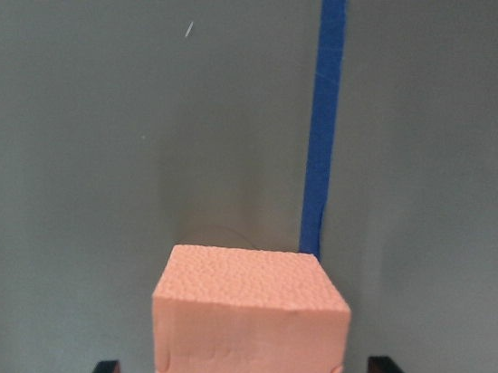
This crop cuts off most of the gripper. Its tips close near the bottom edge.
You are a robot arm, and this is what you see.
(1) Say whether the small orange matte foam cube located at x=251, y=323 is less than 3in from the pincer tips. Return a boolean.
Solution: True
